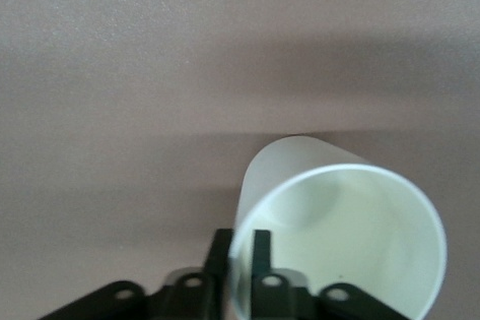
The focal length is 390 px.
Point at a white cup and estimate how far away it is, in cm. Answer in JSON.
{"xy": [348, 220], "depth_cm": 20.4}
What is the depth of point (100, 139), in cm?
21.0
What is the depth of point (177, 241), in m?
0.223
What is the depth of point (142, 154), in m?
0.212
